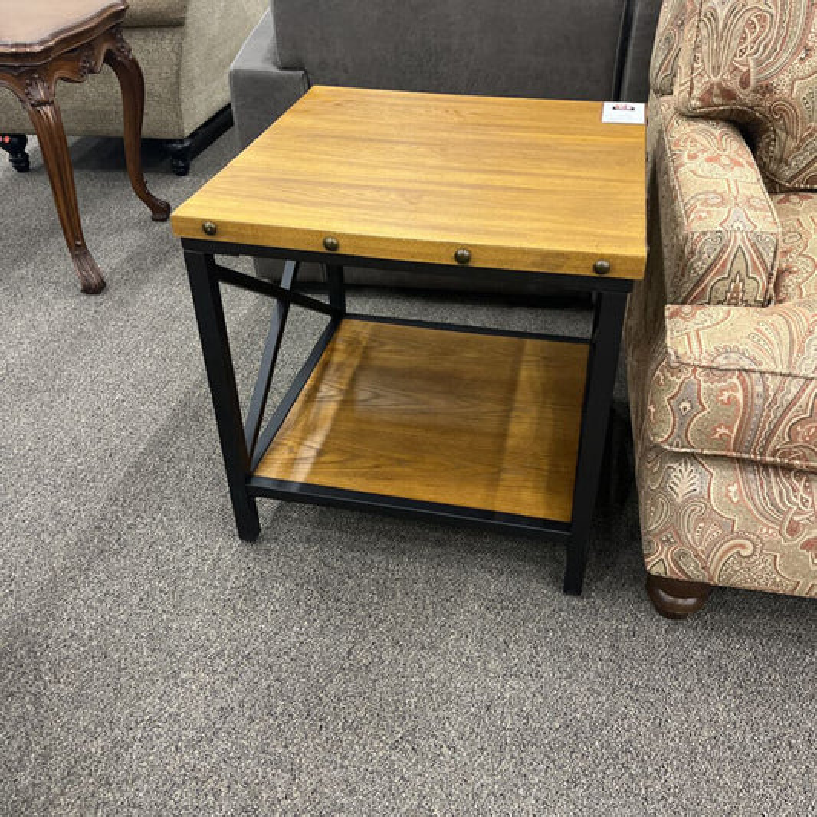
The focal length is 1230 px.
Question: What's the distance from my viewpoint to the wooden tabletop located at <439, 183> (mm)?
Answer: ~1695 mm

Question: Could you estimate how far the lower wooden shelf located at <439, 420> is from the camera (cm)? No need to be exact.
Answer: ~199 cm

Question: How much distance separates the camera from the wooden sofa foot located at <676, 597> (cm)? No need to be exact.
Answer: ~178 cm

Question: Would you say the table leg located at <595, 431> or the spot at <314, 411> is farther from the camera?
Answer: the spot at <314, 411>

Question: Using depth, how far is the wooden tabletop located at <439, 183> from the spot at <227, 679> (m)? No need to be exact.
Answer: ~0.76 m

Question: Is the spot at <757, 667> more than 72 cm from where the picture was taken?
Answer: yes

